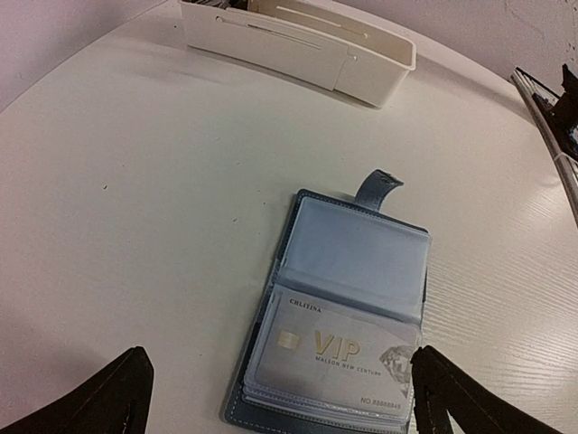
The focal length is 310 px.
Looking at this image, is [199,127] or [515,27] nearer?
[199,127]

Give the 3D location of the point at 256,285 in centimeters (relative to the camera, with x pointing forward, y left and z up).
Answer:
(18.3, 1.5, -4.4)

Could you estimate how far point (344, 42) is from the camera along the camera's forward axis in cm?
26.0

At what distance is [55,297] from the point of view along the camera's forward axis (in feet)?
0.50

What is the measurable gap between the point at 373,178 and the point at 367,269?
63mm

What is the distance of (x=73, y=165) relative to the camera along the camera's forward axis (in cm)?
20.8

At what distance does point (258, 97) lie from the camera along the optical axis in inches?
11.34

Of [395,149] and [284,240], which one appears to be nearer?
[284,240]

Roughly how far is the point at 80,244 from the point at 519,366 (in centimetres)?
33.5

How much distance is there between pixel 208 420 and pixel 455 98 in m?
0.47

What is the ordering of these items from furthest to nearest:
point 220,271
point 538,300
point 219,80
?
point 219,80 > point 538,300 > point 220,271

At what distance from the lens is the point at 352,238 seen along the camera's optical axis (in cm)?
20.2

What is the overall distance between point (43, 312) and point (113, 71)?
0.26 meters

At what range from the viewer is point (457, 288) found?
0.20m

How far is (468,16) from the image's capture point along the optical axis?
19.10 inches

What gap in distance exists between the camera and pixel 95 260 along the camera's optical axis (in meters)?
0.17

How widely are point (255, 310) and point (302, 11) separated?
34.3 cm

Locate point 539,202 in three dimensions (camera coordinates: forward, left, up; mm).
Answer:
(286, -318, 11)

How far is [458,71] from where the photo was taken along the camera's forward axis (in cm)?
44.9

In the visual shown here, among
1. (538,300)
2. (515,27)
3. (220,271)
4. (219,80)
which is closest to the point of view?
(220,271)

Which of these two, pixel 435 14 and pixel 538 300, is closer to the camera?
pixel 538 300

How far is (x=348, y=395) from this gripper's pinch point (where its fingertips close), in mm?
76

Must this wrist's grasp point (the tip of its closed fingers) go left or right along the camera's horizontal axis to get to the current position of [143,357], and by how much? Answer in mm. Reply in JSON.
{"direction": "left", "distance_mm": 46}

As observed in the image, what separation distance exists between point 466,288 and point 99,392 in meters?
0.24

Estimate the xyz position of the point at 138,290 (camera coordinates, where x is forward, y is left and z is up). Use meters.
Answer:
(0.167, 0.084, -0.047)

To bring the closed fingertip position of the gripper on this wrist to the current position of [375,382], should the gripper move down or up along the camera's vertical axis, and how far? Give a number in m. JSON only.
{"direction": "down", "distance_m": 0.041}

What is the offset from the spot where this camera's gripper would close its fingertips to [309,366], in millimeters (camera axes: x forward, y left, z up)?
(59, -16, -31)
